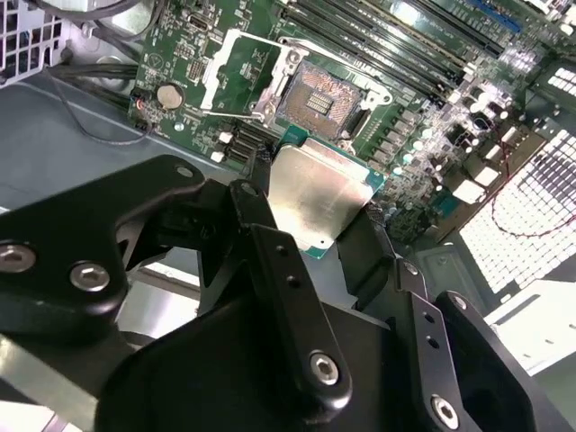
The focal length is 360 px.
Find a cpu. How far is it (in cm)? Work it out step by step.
Pixel: (314, 202)
Opposite edges: (276, 154), (351, 220)
Size in pixels = √((351 - 276)² + (220 - 154)²) = 100 px
Actual size ≈ 4.2 cm
Distance = focal length × actual size / size in pixels = 360 × 4.2 / 100 = 15.1 cm
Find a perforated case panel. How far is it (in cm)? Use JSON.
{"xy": [532, 208], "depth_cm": 26.5}
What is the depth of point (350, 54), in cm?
27.1
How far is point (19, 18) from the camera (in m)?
0.225
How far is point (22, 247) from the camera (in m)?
0.062
